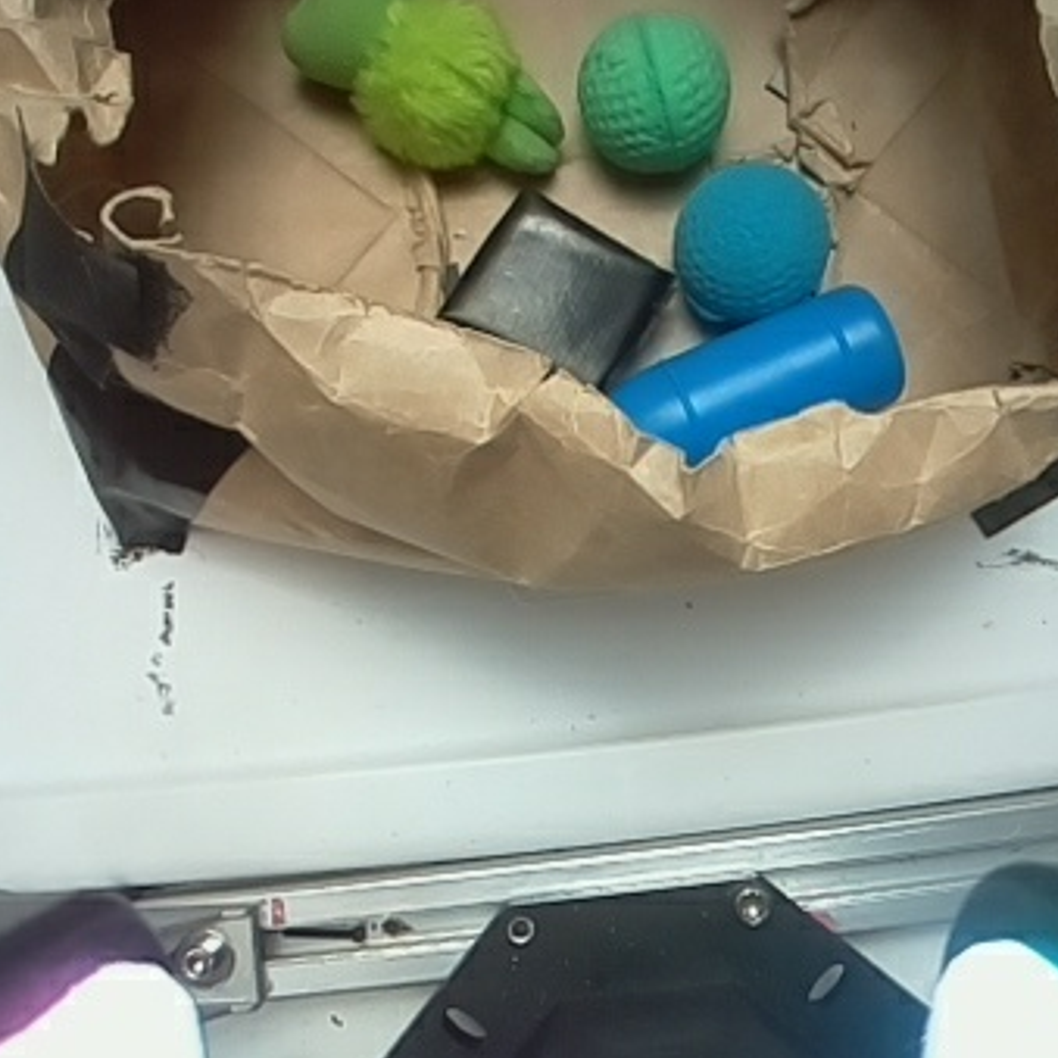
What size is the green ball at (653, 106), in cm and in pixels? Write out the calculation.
Real span ≈ 4.0 cm
Edges: (653, 14), (653, 173)
Span in pixels = 173 − 14 = 159 px
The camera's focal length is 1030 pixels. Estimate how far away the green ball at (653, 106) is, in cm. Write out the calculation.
Distance = focal length × real span ÷ span in pixels = 1030 × 4.0 ÷ 159 = 25.9 cm
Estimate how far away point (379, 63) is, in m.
0.262
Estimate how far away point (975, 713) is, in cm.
28.2
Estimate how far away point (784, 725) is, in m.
0.283
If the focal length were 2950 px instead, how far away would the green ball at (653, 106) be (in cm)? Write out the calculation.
Distance = focal length × real span ÷ span in pixels = 2950 × 4.0 ÷ 159 = 74.2 cm
